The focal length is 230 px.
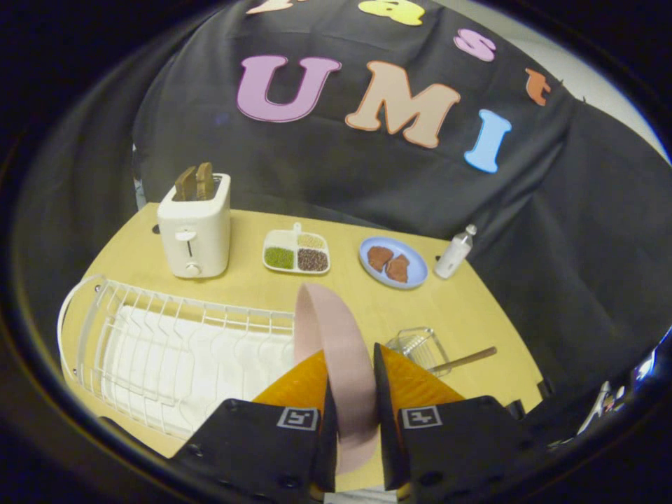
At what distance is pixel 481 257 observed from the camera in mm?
1041

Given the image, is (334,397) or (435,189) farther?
(435,189)

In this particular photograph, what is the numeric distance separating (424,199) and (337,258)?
1.574 ft

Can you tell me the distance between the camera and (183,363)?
10.05 inches

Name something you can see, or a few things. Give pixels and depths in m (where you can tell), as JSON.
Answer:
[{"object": "white toaster", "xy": [194, 229], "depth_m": 0.336}, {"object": "small white bottle", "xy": [454, 253], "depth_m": 0.587}, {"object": "blue plate", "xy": [393, 263], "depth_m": 0.610}, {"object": "wooden-handled spoon", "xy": [466, 360], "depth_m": 0.243}, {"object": "wooden table", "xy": [354, 301], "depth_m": 0.483}, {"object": "small wire basket", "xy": [418, 346]}]

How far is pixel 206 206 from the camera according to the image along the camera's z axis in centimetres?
34.6

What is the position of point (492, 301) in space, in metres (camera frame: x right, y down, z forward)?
(0.492, 0.176, 0.586)

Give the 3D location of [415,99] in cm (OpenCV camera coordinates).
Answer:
(23.6, -57.5, 54.5)

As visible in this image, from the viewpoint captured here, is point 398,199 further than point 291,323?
Yes

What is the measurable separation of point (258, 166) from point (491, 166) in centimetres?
89.4

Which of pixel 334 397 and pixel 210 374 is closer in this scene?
pixel 334 397

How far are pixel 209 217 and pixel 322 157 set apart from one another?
1.604 ft

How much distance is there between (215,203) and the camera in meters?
0.362

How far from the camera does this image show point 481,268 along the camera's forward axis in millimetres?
1084

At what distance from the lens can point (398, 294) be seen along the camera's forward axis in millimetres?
532

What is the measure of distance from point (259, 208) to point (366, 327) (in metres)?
0.632

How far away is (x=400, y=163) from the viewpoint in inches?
28.60

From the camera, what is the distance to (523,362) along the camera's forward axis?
37.4 centimetres
